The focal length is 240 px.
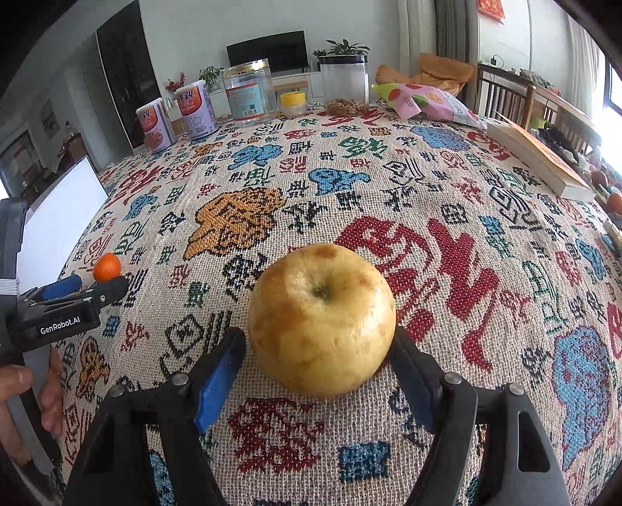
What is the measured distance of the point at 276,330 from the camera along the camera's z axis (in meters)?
0.083

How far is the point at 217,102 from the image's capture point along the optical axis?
211.5cm

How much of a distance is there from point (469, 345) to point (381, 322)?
0.227 ft

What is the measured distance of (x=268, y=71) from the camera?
1.048ft

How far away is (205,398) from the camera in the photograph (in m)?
0.066

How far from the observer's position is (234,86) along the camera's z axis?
12.45 inches

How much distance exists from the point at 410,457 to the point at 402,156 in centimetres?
27.4

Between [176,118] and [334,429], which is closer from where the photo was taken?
[334,429]

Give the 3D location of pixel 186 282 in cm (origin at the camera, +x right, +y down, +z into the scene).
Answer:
(-9.5, 1.1, 16.0)

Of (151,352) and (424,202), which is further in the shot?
(424,202)

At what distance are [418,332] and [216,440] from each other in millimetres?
123

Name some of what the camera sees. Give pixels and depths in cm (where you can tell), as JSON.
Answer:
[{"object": "book", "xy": [540, 159]}, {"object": "snack bag", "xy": [423, 103], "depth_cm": 30.2}, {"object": "yellow apple", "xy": [322, 323], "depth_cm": 8.2}]

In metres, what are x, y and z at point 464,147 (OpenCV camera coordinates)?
(0.213, -0.172, 0.261)

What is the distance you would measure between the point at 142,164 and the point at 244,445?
0.534 meters

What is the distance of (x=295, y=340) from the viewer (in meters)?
0.080

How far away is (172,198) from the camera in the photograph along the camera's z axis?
247mm

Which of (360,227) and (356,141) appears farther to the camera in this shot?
(356,141)

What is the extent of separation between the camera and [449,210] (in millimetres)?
175
